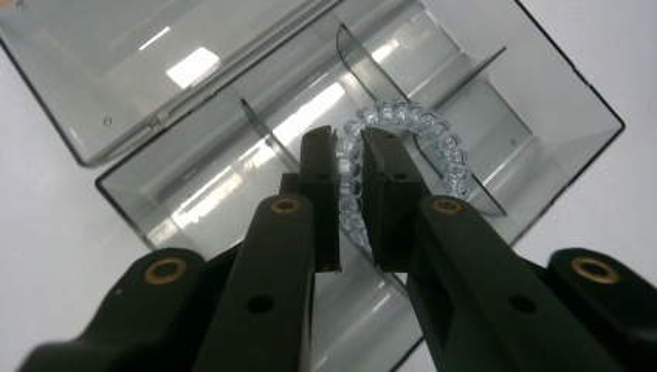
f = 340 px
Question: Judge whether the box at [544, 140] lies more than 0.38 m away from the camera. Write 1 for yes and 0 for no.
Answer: 0

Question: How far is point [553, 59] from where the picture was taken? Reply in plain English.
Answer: I'd say 0.202 m.

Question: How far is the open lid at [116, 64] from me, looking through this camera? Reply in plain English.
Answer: Approximately 0.163 m.

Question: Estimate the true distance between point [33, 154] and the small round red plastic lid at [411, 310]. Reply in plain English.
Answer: I don't see any small round red plastic lid in this image.

